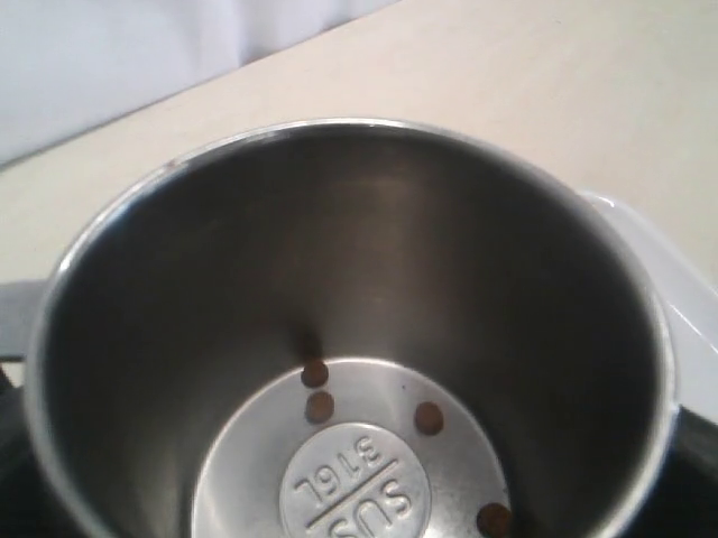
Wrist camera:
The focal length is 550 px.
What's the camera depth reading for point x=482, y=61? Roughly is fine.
40 centimetres.
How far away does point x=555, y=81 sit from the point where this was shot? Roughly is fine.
39 centimetres.
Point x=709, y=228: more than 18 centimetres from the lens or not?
Yes.
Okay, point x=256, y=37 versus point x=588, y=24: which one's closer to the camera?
Point x=256, y=37.
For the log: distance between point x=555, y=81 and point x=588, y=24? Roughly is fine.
13 centimetres.
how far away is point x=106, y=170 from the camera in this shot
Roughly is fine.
26 centimetres.
